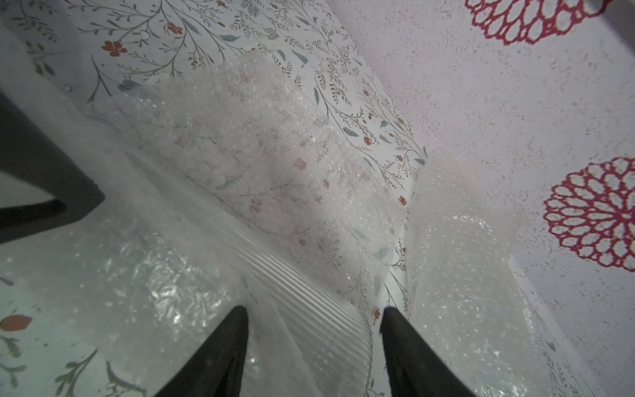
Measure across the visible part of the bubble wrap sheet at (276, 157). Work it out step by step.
Real size ~ 31.8 cm
Endpoints: (170, 78), (392, 244)
Size in pixels = sqrt((392 - 170)**2 + (244 - 78)**2) = 277 px
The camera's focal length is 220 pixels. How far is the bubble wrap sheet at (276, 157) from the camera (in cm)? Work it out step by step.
Depth = focal length * real size / size in pixels = 220 * 31.8 / 277 = 25.3 cm
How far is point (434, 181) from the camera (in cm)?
33.5
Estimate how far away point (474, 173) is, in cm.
45.7
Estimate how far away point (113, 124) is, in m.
0.185
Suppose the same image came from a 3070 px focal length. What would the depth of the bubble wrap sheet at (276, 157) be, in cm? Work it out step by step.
Depth = focal length * real size / size in pixels = 3070 * 31.8 / 277 = 352.4 cm
